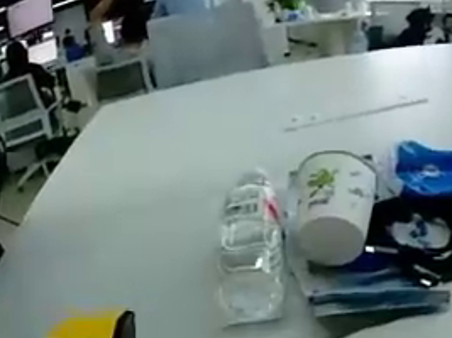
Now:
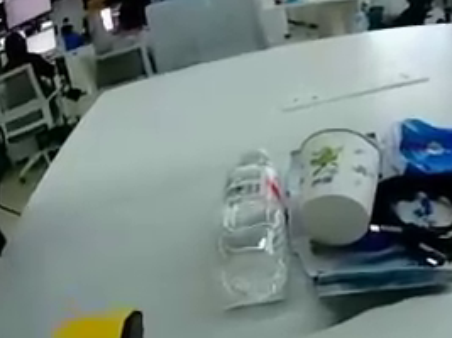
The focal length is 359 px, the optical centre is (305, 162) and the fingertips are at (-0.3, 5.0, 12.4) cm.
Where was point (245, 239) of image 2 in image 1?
[242, 258]
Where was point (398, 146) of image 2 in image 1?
[394, 168]
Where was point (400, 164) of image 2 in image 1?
[396, 186]
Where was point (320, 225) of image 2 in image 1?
[316, 246]
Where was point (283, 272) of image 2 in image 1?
[280, 292]
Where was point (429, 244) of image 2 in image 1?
[423, 265]
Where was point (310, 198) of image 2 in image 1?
[307, 220]
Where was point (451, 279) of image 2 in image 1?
[444, 300]
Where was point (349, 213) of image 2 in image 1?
[345, 235]
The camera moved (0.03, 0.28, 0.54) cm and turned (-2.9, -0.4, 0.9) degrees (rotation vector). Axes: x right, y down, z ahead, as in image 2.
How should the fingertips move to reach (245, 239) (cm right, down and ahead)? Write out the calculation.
Match in image 1: (242, 258)
Lens distortion: small
Corrected for the turn = (242, 258) rotated by (2.9, 0.4, -0.9) degrees = (247, 240)
Shift in x = 247 − 245 = 2 px, too small to triangulate
Estimated depth ≈ 25.5 cm
Right of the camera = (x − centre x) × depth / focal length = (245 − 305) × 25.5 / 359 = -4.3 cm
Down from the camera = (y − centre y) × depth / focal length = (239 − 162) × 25.5 / 359 = 5.5 cm
Offset = (right, down, depth) − fingertips = (-4.3, 5.5, 25.5) − (-0.3, 5.0, 12.4) = (-4.0, 0.5, 13.1) cm
Between the fingers? no
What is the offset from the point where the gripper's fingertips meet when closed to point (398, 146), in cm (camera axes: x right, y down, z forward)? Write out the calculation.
Match in image 1: (394, 168)
Lens distortion: small
Corrected for the turn = (394, 168) rotated by (2.9, 0.4, -0.9) degrees = (397, 148)
Shift in y = 148 − 146 = 2 px, too small to triangulate
Estimated depth ≈ 36.1 cm
Right of the camera ≈ 9.6 cm
Down from the camera ≈ -1.7 cm
Offset = (right, down, depth) − fingertips = (9.6, -1.7, 36.1) − (-0.3, 5.0, 12.4) = (9.9, -6.7, 23.7) cm
Between the fingers? no
